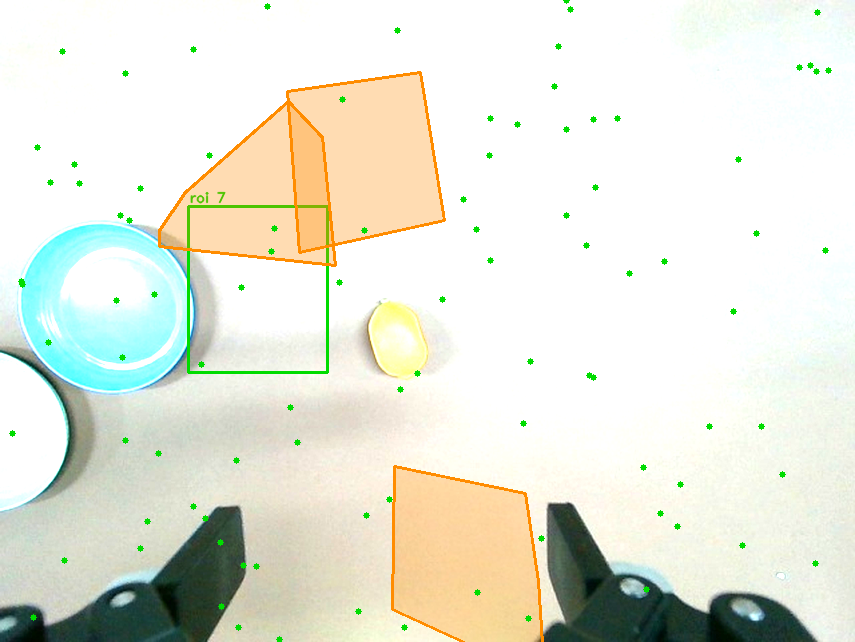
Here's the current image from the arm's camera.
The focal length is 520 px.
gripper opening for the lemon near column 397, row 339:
6 cm
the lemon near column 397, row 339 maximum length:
9 cm
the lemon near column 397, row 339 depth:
57 cm
